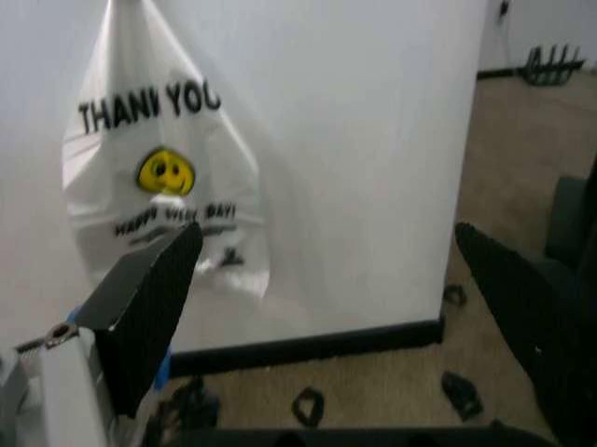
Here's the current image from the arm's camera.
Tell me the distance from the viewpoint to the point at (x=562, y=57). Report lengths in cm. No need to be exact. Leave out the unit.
244
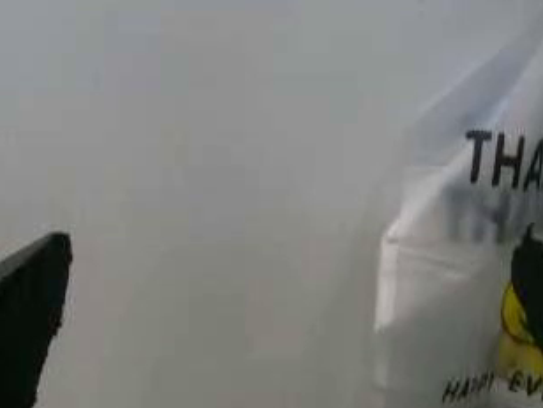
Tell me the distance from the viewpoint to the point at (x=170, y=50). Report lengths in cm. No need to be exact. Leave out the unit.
44
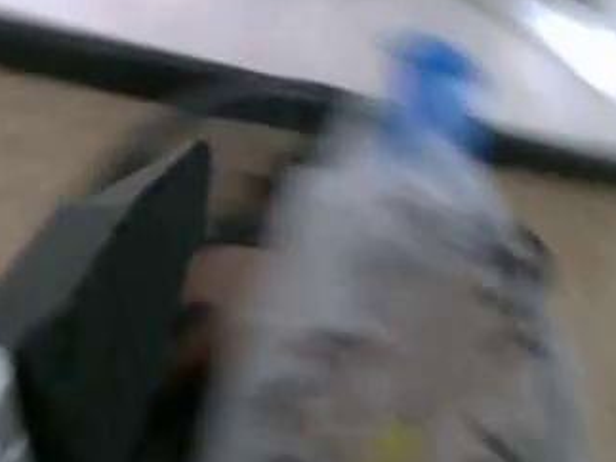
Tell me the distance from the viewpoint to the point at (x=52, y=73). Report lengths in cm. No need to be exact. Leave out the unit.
55
